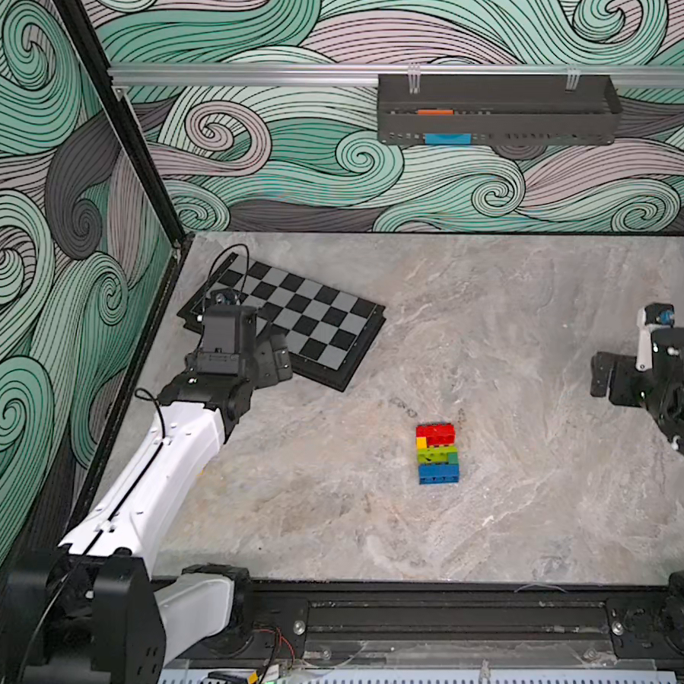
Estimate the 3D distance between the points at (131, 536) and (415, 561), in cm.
48.3
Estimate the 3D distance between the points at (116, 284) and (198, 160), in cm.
29.6
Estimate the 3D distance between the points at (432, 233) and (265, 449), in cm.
58.8
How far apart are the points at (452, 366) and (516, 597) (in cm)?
38.2
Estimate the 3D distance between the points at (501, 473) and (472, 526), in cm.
9.6
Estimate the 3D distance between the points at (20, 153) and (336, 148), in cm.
52.7
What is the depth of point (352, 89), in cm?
101.4
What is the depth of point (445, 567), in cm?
80.3
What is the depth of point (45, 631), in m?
0.396
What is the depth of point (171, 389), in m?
0.595
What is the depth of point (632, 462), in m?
0.907
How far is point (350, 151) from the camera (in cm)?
112.7
